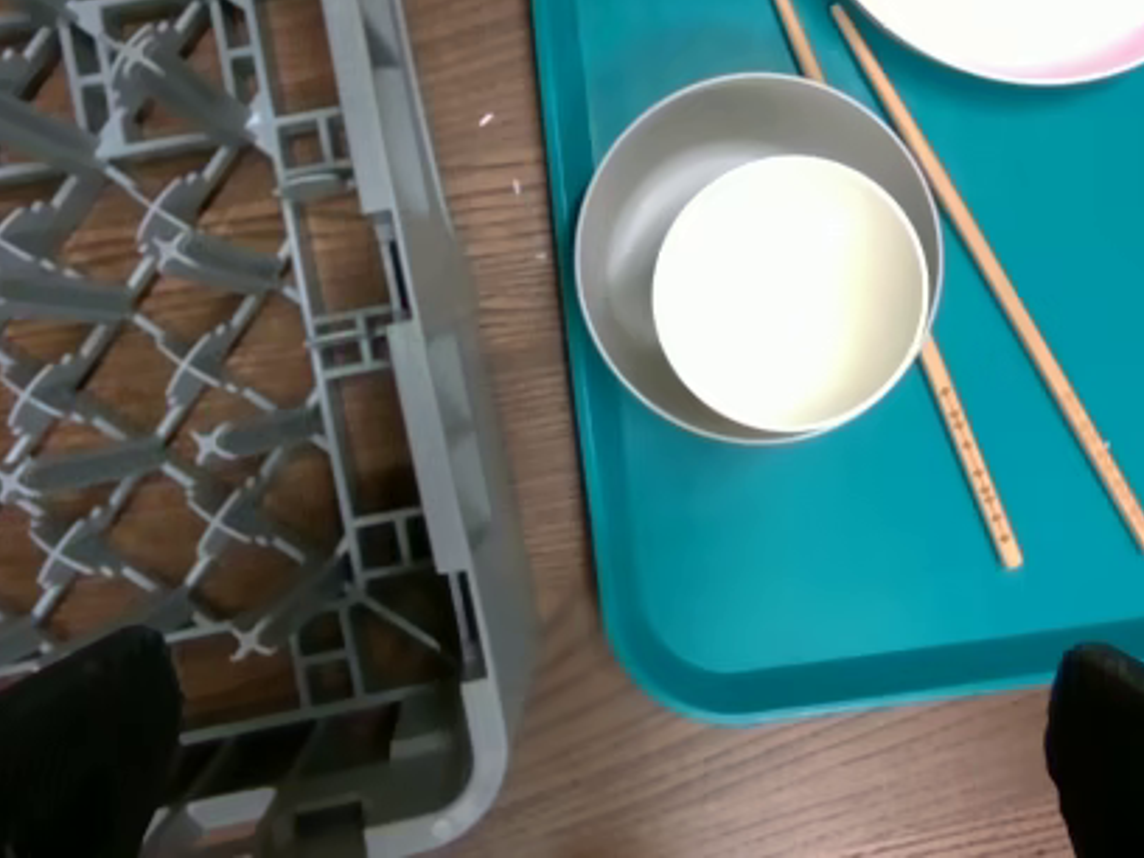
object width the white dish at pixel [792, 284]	7.6 cm.
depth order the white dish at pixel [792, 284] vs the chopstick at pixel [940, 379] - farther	The chopstick.
